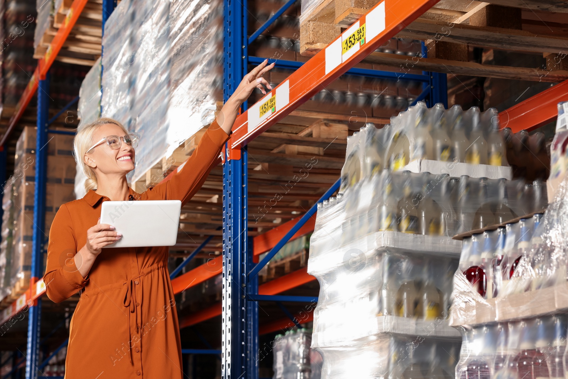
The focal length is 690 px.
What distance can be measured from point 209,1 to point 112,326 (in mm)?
2600

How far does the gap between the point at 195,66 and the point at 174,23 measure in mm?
551

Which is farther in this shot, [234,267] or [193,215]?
[193,215]

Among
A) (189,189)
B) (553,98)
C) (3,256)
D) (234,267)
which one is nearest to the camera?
(189,189)

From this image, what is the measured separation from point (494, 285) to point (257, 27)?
2.81m

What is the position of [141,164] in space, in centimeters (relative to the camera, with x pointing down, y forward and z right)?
(-20, 547, -114)

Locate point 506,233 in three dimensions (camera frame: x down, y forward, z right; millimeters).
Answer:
(138, 2164, 700)

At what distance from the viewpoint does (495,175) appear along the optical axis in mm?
2865

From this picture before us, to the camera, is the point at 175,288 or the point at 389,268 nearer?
the point at 389,268

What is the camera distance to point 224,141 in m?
3.00

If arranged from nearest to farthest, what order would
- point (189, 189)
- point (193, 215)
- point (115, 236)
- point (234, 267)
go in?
point (115, 236) → point (189, 189) → point (234, 267) → point (193, 215)

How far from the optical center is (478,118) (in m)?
3.00

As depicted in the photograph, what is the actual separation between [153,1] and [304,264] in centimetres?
334

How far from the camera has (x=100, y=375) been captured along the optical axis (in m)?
2.50

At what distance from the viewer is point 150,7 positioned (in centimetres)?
549

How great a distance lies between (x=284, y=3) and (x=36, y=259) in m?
6.10

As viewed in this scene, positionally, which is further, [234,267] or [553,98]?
[234,267]

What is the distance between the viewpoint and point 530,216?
80.4 inches

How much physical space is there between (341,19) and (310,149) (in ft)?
6.18

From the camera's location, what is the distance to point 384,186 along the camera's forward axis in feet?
8.58

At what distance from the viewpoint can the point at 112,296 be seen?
2.59m

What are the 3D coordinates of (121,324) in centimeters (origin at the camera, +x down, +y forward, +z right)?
(50, 256, -60)

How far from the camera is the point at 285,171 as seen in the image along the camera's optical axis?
5.17 metres
